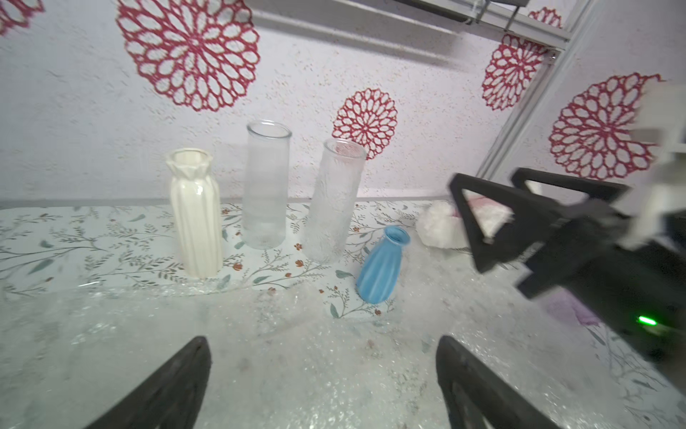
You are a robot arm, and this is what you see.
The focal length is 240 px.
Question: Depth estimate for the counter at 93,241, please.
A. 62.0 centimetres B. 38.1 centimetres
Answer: B

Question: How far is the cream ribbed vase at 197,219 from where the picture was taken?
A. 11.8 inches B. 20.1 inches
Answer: A

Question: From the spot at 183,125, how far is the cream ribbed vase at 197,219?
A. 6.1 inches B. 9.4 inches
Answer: B

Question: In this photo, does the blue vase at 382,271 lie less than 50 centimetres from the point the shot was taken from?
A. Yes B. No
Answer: A

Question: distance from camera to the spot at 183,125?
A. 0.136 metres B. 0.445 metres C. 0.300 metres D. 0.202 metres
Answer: B

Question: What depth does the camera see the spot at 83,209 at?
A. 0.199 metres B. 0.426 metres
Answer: B

